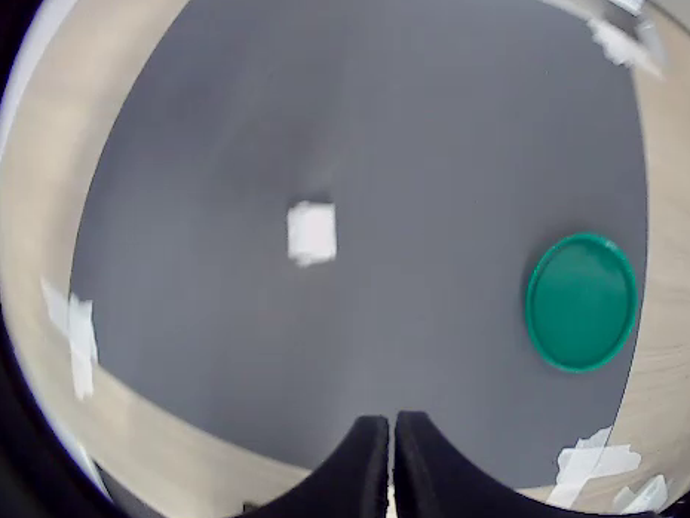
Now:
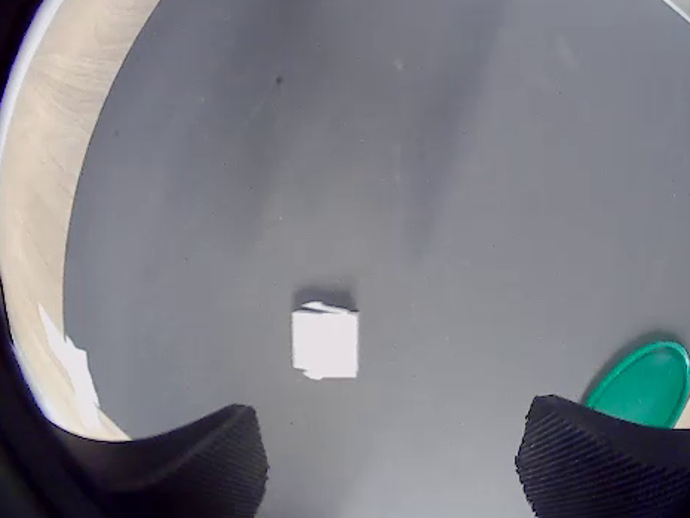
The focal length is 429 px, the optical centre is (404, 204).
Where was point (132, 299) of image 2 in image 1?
[151, 234]
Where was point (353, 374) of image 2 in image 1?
[333, 256]
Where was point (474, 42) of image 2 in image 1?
[397, 46]
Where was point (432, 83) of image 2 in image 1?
[372, 72]
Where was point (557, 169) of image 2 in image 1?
[461, 116]
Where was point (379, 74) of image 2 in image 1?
[337, 69]
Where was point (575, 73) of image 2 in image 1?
[470, 59]
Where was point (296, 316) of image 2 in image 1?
[289, 214]
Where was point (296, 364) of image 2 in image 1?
[290, 252]
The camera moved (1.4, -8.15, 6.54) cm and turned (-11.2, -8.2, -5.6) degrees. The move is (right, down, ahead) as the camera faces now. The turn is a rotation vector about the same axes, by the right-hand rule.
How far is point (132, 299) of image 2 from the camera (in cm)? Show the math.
Same point in image 1: (151, 234)
Lens distortion: too large to triangulate
Estimated depth ≈ 15.0 cm
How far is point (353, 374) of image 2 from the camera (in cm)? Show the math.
Same point in image 1: (333, 256)
Lens distortion: too large to triangulate
Estimated depth ≈ 14.6 cm
